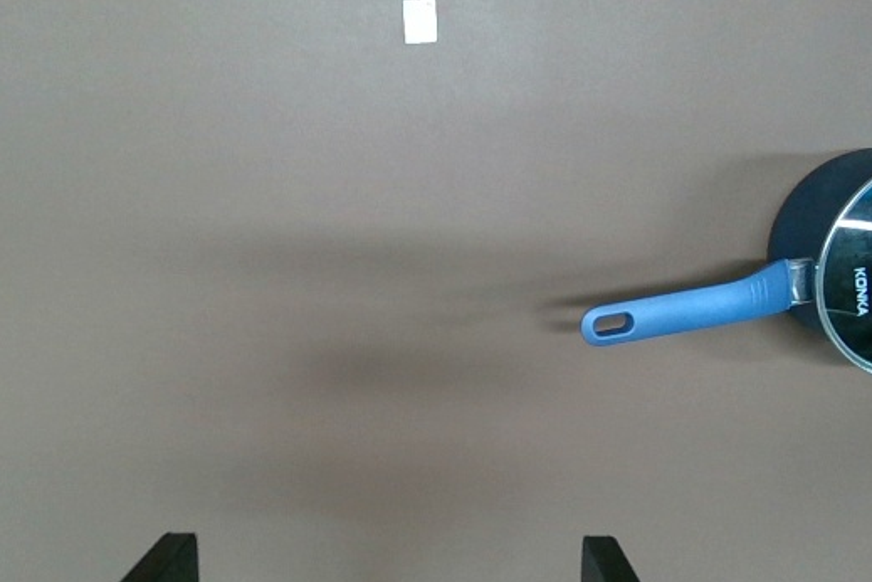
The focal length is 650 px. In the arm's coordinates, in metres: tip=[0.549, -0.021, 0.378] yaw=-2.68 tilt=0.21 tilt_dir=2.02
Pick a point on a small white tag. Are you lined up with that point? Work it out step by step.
Small white tag: pixel (420, 19)
Spot straight below the gripper: (420, 237)
Gap right in the picture ≈ 0.004 m
Gap up in the picture ≈ 0.165 m
Picture right, in the arm's axes = (cos(yaw), sin(yaw)) = (cos(-2.68), sin(-2.68)) = (-0.895, -0.445)
Picture up, in the arm's axes = (-sin(yaw), cos(yaw)) = (0.445, -0.895)
Move = gap right × picture right + gap up × picture up = 0.004 × (-0.895, -0.445) + 0.165 × (0.445, -0.895) = (0.070, -0.149) m
Goal = tip + move = (0.549, -0.021) + (0.070, -0.149) = (0.619, -0.170) m
Length of the move = √(0.070² + (-0.149)²) = 0.165 m
Lined up (within 0.02 m)? 0.165 ≥ 0.02, so no
